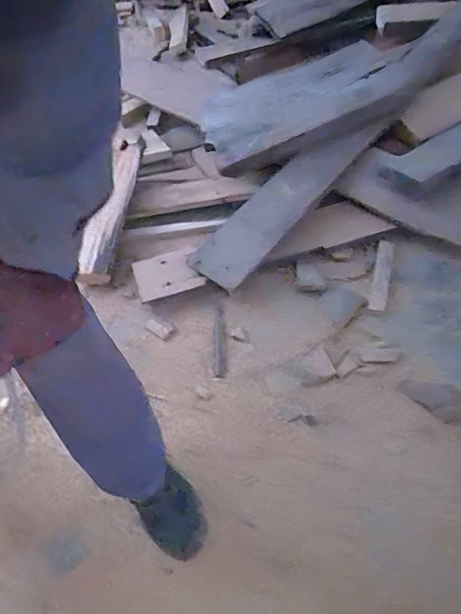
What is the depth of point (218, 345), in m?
1.113
